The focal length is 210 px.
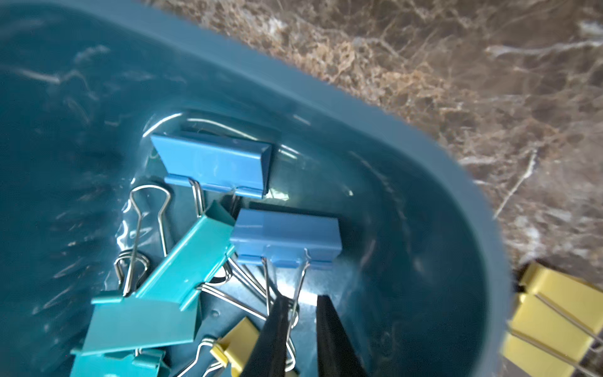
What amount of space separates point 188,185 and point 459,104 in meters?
0.138

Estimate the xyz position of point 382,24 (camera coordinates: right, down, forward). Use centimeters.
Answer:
(4.0, -7.3, 10.0)

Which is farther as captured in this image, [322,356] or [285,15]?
[285,15]

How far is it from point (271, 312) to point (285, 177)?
5.9cm

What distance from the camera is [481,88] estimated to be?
3.98 inches

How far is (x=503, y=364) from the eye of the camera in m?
0.124

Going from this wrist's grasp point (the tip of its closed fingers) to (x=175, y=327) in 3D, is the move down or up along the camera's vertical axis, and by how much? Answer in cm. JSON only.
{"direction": "down", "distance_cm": 1.8}

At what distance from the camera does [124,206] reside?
0.376 feet

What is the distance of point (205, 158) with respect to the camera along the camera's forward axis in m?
0.095

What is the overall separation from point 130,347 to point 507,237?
20.6cm

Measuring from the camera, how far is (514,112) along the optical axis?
0.333 feet

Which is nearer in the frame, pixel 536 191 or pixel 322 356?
pixel 322 356

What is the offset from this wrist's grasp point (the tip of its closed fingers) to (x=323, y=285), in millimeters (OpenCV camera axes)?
(13, 1, 26)

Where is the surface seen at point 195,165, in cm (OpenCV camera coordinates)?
(-4.8, -1.0, 9.8)

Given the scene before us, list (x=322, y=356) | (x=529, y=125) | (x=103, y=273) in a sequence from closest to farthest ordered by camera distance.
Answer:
(x=322, y=356) → (x=529, y=125) → (x=103, y=273)

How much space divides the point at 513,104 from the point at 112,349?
0.762 feet

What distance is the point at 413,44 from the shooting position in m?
0.101

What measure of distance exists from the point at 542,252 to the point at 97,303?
0.761ft

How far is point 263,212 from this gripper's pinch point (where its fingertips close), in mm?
45

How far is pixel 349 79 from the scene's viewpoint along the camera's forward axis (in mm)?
106

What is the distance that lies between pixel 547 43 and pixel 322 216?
0.417 feet

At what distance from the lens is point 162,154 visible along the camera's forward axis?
9.5 cm

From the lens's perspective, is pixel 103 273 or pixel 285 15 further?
pixel 103 273

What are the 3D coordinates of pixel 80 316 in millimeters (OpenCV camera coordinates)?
(-128, 69, 124)

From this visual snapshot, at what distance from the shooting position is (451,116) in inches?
4.10

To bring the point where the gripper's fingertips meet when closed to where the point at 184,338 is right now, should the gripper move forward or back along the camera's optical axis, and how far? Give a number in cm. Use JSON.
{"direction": "forward", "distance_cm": 1.8}

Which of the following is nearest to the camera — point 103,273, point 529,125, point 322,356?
point 322,356
